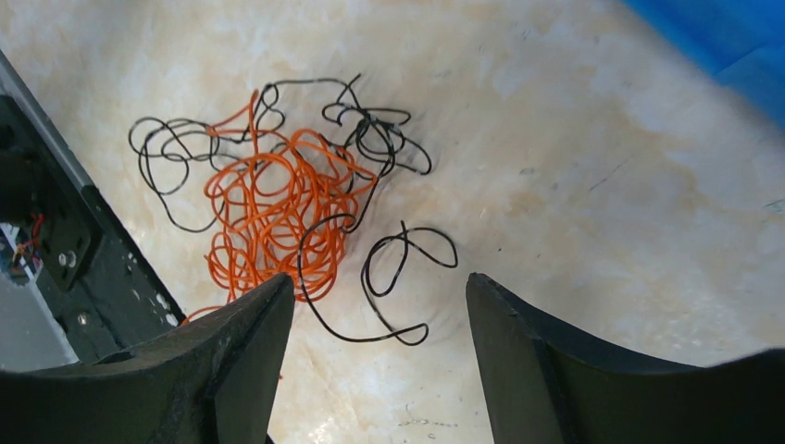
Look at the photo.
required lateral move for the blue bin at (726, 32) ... Right.
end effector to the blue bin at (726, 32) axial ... 30 mm.
